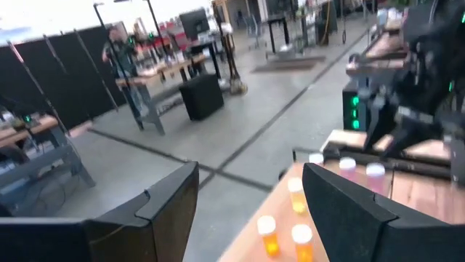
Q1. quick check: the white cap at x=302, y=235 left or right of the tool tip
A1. Right.

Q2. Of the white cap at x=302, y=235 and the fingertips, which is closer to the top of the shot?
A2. The fingertips.

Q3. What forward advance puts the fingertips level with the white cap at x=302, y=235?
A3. 15.5 centimeters.

